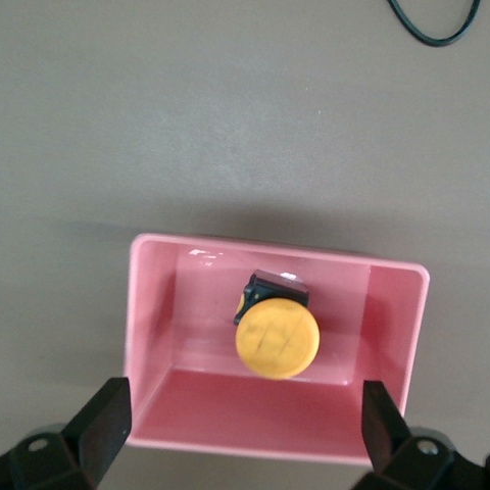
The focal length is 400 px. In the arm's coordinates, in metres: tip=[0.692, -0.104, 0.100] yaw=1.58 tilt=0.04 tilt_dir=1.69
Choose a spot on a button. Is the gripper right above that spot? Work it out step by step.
Button: pixel (276, 337)
Where the gripper would land: (250, 369)
Offset right in the picture ≈ 0.012 m
Offset up in the picture ≈ 0.016 m
Picture right, in the arm's axes = (cos(yaw), sin(yaw)) = (cos(1.58), sin(1.58)) = (-0.009, 1.000)
Picture up, in the arm's axes = (-sin(yaw), cos(yaw)) = (-1.000, -0.009)
Move = offset right * picture right + offset up * picture up = 0.012 * (-0.009, 1.000) + 0.016 * (-1.000, -0.009) = (-0.016, 0.012) m
Goal = tip + move = (0.692, -0.104) + (-0.016, 0.012) = (0.676, -0.092) m
Distance to move = sqrt((-0.016)^2 + 0.012^2) = 0.02000 m
Lined up (within 0.02 m)? 0.02000 >= 0.02, so no
